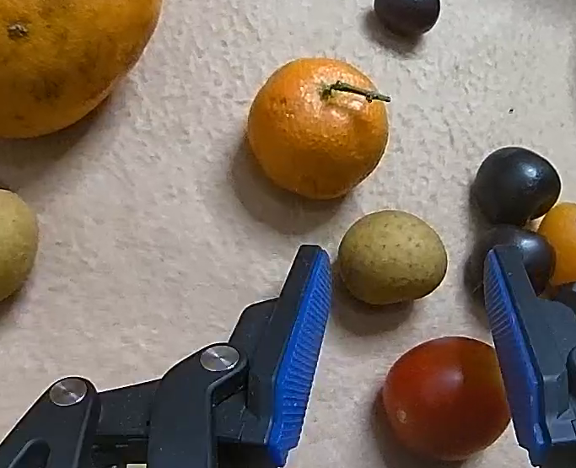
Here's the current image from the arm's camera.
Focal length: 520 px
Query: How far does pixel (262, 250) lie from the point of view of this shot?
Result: 13.5 cm
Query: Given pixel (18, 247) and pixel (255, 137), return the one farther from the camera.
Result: pixel (255, 137)
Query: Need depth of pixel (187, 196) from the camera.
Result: 13.5 cm
